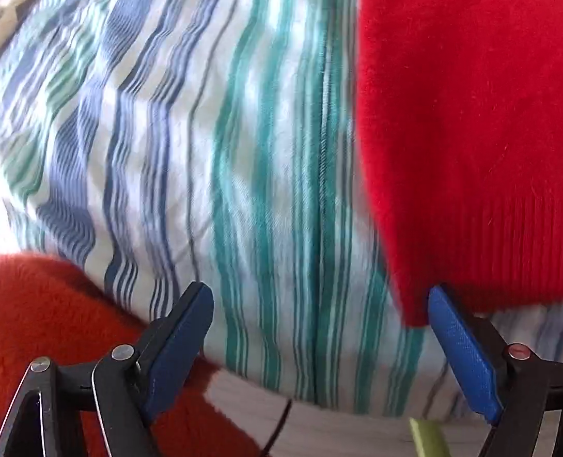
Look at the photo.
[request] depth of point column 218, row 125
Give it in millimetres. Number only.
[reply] 152
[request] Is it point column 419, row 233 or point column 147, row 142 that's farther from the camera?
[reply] point column 147, row 142
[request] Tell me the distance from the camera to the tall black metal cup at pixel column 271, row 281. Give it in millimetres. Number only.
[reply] no tall black metal cup in this image
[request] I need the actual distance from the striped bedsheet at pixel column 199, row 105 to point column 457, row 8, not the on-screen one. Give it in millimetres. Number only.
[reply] 149
